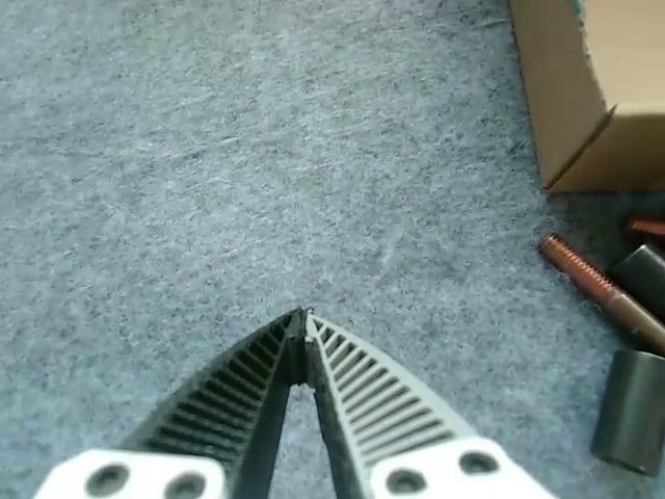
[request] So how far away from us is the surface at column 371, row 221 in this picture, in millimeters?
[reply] 180 millimeters, roughly.
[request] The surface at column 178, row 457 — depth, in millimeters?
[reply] Approximately 74 millimeters.
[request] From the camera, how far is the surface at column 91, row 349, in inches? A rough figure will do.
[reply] Approximately 7 inches.
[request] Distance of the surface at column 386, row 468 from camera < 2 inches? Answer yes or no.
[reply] No
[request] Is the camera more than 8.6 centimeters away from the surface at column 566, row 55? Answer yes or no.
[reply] Yes
